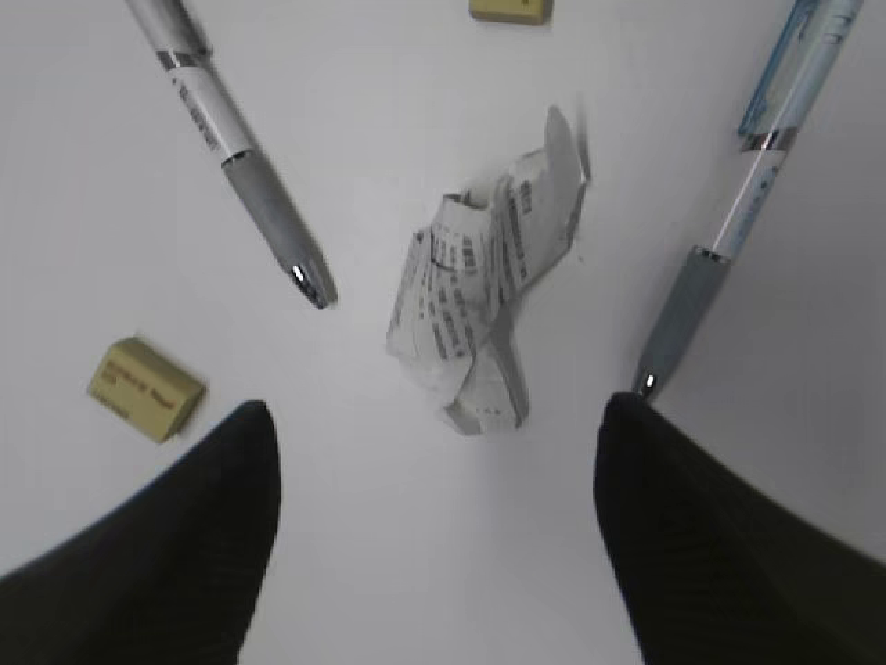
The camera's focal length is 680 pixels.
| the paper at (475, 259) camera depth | 6.9 inches |
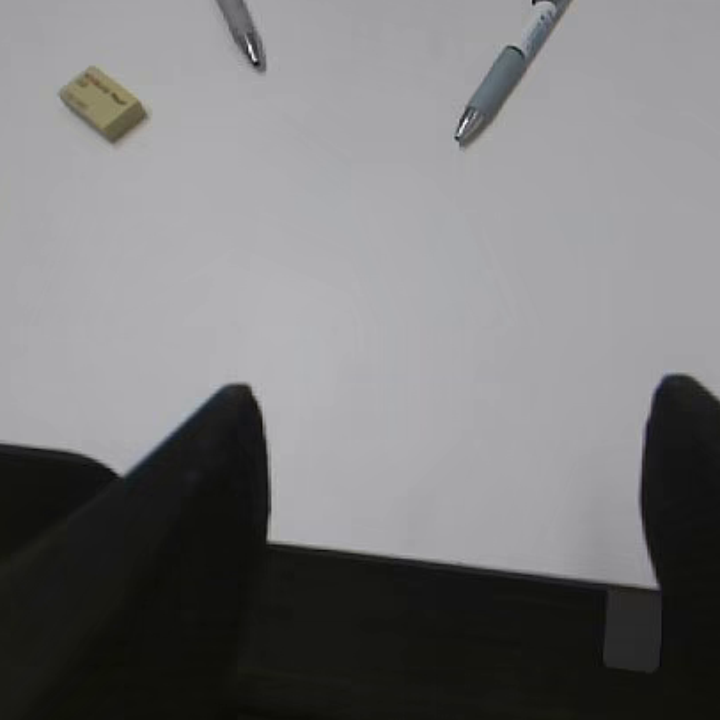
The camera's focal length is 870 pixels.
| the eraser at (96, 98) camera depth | 15.3 inches |
